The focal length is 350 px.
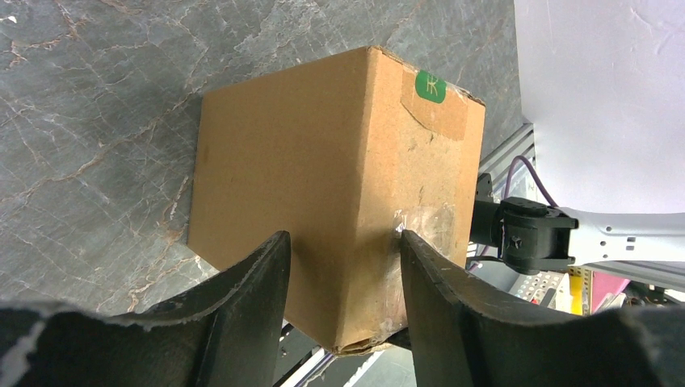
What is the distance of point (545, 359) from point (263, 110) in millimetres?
167

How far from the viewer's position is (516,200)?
1.507ft

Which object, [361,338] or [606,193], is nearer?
[361,338]

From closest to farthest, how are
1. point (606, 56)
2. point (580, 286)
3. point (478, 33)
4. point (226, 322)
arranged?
point (226, 322), point (478, 33), point (606, 56), point (580, 286)

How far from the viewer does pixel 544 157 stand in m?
0.710

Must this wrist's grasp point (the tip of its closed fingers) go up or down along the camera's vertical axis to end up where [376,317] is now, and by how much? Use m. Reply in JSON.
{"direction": "down", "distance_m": 0.032}

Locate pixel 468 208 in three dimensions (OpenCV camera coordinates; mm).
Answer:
(62, 7, 180)

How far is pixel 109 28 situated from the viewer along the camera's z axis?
216mm

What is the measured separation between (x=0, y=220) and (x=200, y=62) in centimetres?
15.4

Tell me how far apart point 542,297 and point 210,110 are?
67.0cm

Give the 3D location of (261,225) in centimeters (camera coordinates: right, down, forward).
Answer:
(-4.4, 1.6, 17.8)

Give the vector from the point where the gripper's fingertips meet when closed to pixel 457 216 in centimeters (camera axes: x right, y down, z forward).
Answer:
(5.6, -0.8, 2.5)

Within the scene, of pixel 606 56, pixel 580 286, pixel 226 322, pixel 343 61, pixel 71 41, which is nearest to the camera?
pixel 226 322

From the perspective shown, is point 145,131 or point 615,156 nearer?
point 145,131

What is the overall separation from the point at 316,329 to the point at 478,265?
1.677ft

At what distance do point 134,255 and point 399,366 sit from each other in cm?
37.8

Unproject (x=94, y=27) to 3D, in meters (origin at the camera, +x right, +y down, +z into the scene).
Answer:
(-0.155, -0.102, 0.211)

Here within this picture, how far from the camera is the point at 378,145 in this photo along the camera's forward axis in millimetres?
133

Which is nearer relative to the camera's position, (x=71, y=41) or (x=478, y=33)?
(x=71, y=41)

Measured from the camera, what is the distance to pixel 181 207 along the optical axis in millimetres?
259

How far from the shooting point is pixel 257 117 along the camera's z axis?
0.615 ft

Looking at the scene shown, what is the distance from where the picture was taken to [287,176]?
0.161 metres

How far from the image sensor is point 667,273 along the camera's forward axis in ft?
1.798

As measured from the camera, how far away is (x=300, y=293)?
149 millimetres

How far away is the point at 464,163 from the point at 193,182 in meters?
0.195

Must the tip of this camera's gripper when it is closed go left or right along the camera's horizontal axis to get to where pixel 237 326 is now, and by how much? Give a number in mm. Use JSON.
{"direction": "left", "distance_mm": 22}

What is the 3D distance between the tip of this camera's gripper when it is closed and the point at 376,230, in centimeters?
1.8
